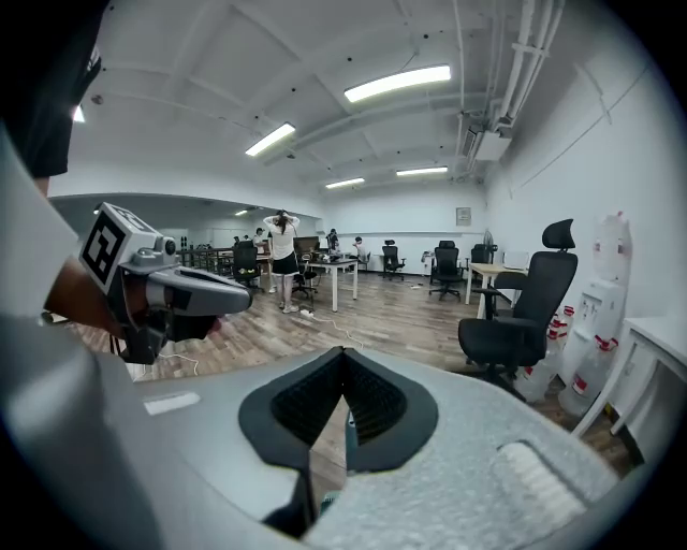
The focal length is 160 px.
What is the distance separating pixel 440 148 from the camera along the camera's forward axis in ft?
9.38

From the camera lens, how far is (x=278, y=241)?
217.8 cm

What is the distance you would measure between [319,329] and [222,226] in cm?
645.0

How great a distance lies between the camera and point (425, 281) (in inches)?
164.52

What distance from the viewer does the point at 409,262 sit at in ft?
15.99

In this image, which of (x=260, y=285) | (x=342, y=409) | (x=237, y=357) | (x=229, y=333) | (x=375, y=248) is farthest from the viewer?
(x=375, y=248)

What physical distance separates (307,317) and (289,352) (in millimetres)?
796

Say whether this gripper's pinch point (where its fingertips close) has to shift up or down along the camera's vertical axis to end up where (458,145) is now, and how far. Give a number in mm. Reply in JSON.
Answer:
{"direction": "up", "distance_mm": 2315}

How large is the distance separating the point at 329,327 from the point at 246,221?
666.7cm

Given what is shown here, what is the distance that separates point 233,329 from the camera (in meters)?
1.66

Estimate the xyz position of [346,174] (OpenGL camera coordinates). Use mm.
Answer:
(21, 2800, -4297)

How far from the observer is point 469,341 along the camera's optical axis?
0.76 metres

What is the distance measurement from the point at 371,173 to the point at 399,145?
1331mm

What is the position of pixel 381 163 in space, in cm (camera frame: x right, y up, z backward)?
(93.0, 274.4, -365.2)

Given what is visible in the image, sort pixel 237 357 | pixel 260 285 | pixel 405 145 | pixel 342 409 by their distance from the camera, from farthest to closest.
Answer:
1. pixel 260 285
2. pixel 405 145
3. pixel 237 357
4. pixel 342 409

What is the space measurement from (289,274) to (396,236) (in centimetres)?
380.2

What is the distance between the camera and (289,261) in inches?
89.60

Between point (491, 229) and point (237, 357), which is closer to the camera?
point (237, 357)

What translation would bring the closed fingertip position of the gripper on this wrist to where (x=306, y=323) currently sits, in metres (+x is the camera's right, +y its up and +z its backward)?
(-0.490, -0.629, -1.853)

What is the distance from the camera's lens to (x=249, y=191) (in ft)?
11.44

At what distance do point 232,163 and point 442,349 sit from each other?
5.14 m

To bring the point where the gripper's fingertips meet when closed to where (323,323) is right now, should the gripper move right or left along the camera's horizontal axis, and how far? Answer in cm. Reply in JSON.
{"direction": "left", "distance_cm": 26.8}

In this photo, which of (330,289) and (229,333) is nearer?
(229,333)

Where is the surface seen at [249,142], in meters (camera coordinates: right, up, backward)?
(-2.051, 2.740, -2.593)

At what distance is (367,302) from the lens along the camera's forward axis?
2.76 metres

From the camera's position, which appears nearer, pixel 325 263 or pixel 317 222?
pixel 325 263

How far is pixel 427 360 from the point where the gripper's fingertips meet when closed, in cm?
151.2
